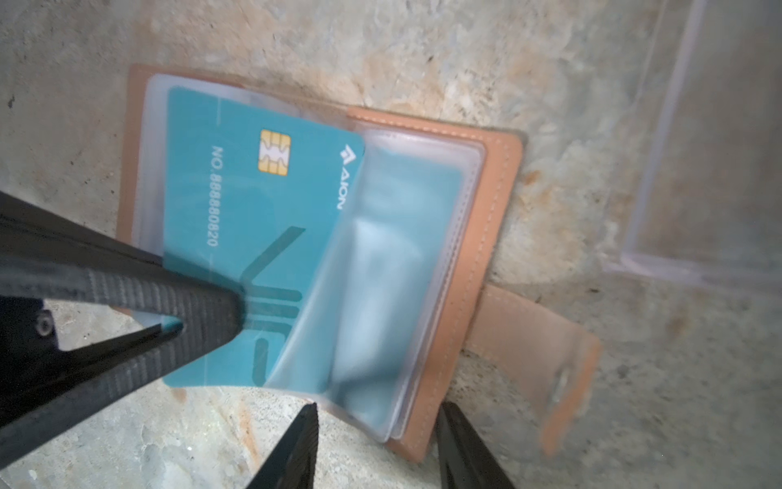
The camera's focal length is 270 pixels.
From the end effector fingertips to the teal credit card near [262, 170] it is 3.3 inches.
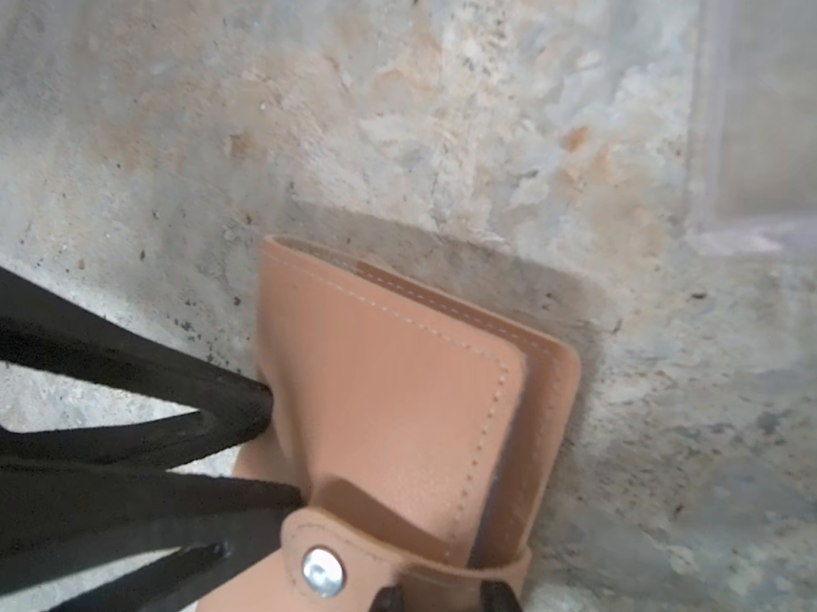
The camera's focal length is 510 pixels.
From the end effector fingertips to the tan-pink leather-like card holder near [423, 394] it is 1.5 inches.
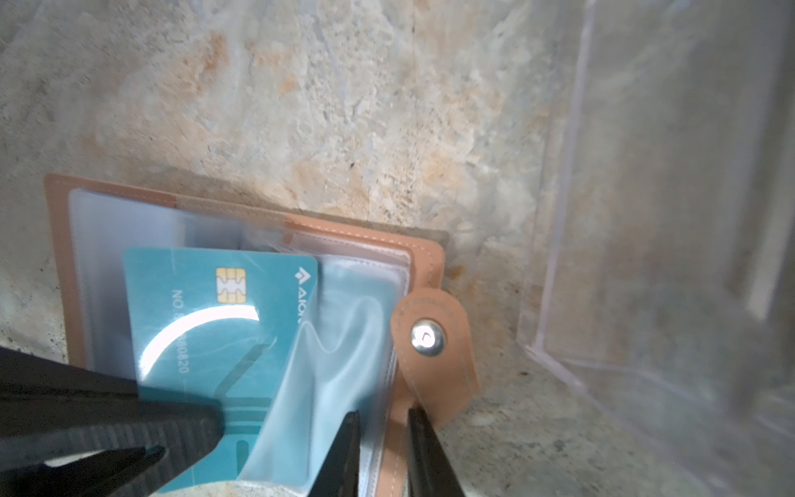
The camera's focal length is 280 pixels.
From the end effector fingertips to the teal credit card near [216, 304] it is 2.6 inches.
